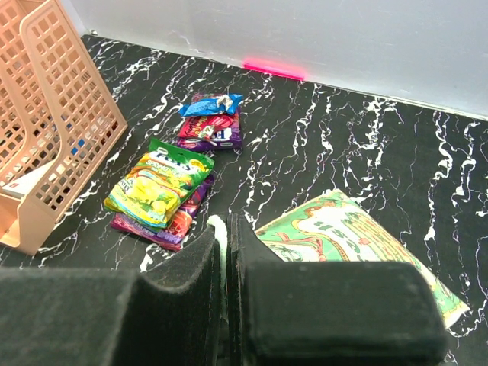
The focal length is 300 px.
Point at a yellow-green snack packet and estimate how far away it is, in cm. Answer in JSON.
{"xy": [170, 171], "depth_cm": 50.7}
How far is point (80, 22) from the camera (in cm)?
89.4
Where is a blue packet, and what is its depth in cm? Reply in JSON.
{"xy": [226, 103], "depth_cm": 57.0}
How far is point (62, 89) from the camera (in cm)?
48.9
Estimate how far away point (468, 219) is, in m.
0.490
